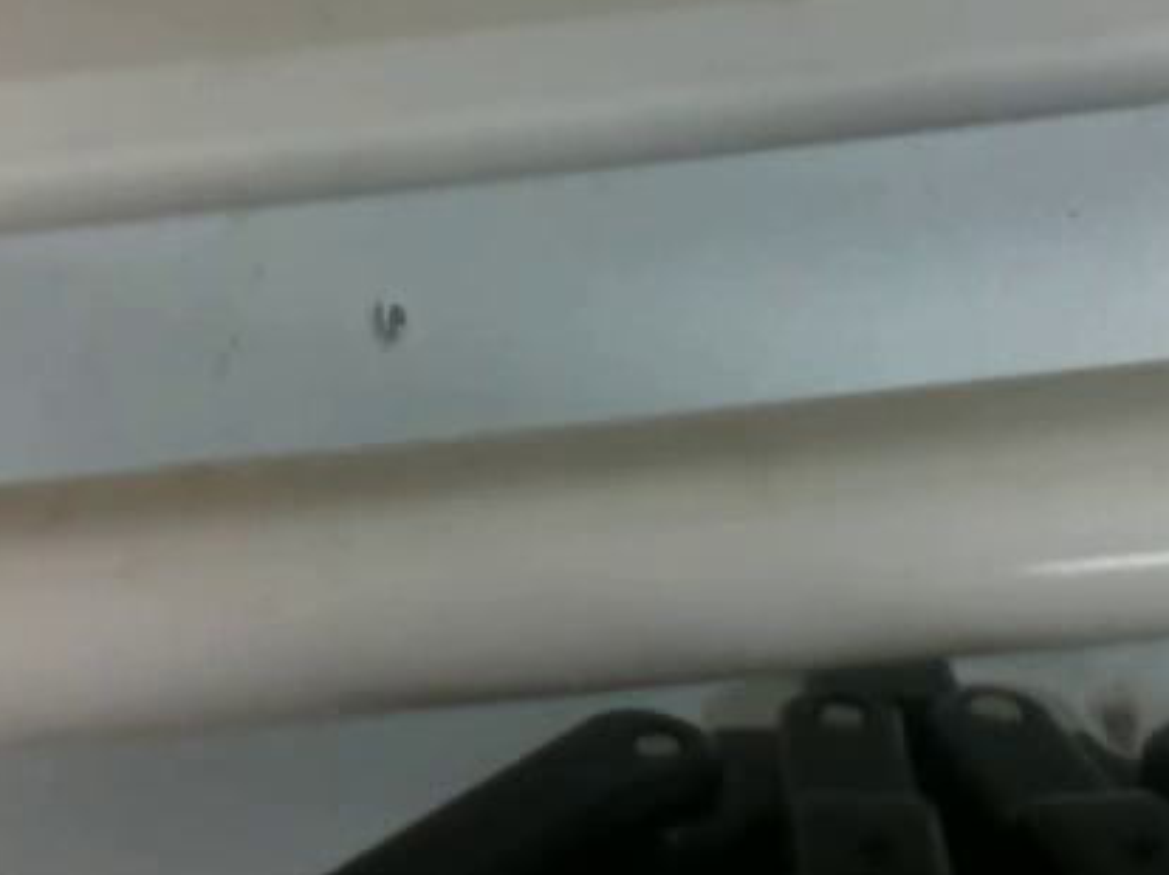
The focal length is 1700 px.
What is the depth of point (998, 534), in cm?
13.5
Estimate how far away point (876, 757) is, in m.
0.128
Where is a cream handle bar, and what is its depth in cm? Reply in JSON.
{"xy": [566, 557], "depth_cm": 13.8}
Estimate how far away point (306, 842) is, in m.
0.252
